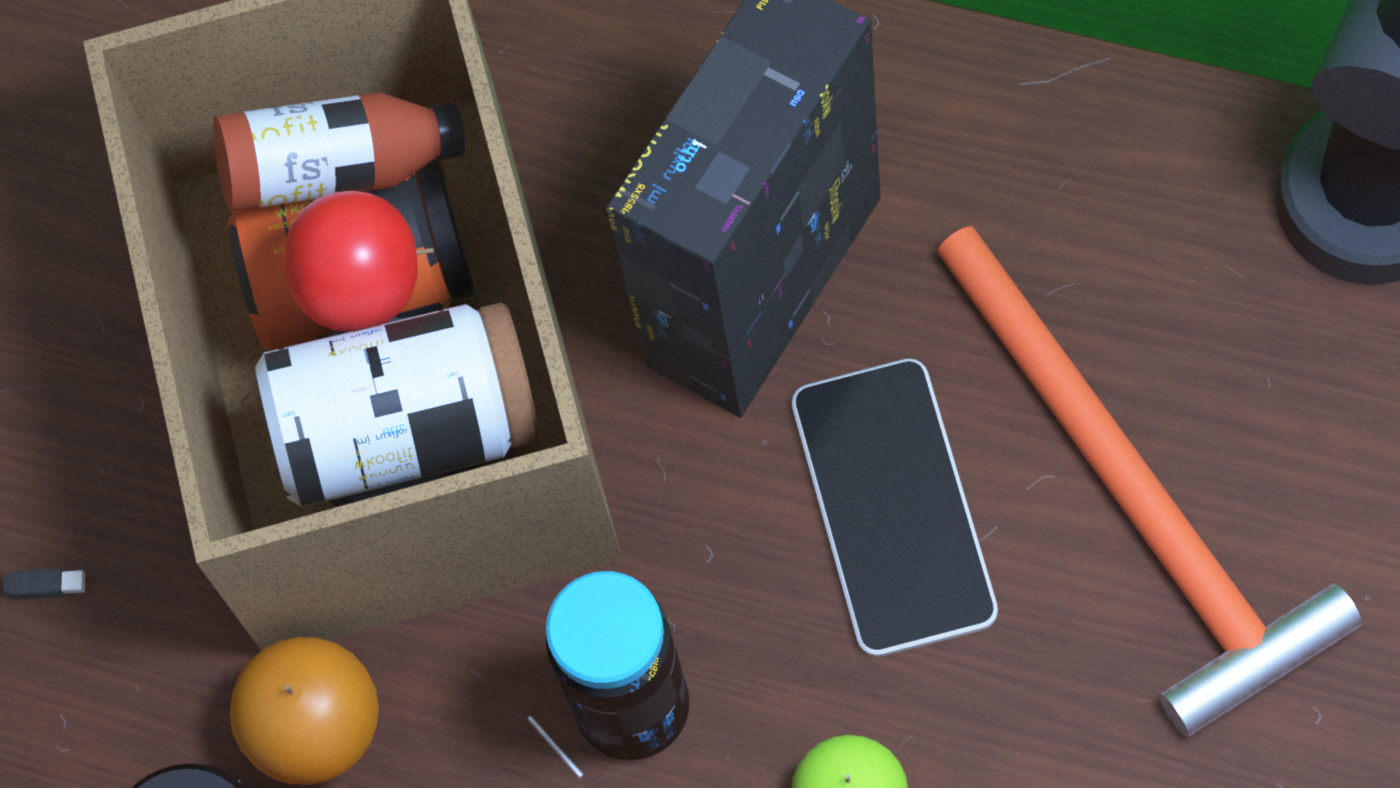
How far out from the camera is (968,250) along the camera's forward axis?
5.683ft

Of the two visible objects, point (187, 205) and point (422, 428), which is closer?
point (422, 428)

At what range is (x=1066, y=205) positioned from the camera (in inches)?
69.49

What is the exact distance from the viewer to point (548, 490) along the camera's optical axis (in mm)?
1584

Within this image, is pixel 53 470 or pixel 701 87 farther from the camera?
pixel 53 470

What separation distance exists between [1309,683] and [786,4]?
45.2cm

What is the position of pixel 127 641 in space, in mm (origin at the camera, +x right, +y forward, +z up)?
(-312, 1715, -135)

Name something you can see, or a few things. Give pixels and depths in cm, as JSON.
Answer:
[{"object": "jar", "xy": [617, 665], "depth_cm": 153.2}, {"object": "plug", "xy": [43, 583], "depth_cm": 171.8}]

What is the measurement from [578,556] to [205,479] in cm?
21.1

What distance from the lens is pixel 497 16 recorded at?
1835 mm

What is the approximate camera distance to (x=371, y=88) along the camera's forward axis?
1.767 meters

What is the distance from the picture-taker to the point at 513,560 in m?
1.666

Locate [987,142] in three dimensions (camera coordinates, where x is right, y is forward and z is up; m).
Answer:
(0.163, 1.783, 0.143)

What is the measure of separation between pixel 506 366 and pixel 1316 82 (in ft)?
1.406

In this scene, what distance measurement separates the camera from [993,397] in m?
1.728

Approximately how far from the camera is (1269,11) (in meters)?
2.070

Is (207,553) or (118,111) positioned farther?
(118,111)

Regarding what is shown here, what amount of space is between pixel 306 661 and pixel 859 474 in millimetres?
316
